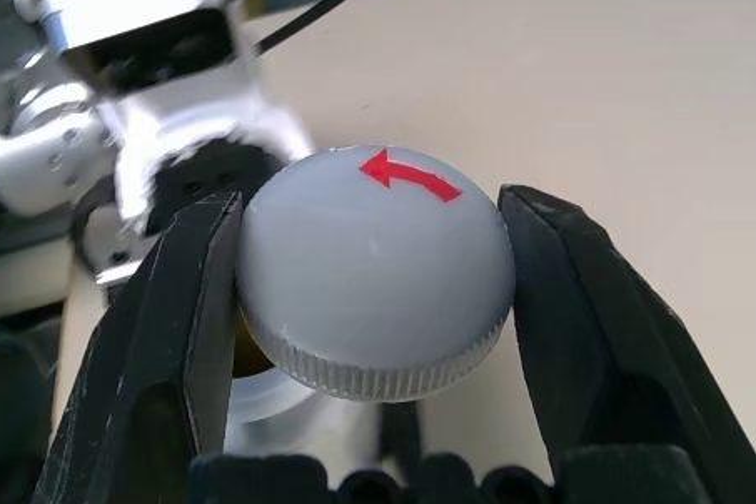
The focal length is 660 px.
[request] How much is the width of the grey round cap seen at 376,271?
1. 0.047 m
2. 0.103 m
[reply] 1
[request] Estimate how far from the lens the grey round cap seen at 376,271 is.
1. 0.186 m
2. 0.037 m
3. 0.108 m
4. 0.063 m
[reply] 3
